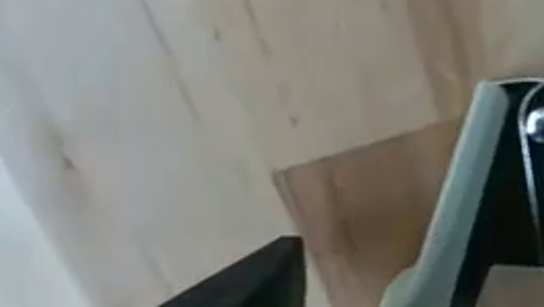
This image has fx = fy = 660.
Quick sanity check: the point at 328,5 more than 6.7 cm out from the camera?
yes
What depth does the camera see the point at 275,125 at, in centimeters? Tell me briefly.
The point at 275,125 lies at roughly 10 cm from the camera.
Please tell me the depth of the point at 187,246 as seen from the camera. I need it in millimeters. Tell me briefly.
The camera sees the point at 187,246 at a depth of 118 mm.
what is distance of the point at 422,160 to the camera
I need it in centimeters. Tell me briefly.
Relative to the camera, the point at 422,160 sits at a depth of 10 cm.
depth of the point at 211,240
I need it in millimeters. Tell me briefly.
The point at 211,240 sits 116 mm from the camera.
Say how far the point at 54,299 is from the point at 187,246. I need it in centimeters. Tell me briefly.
The estimated distance from the point at 187,246 to the point at 54,299 is 3 cm.
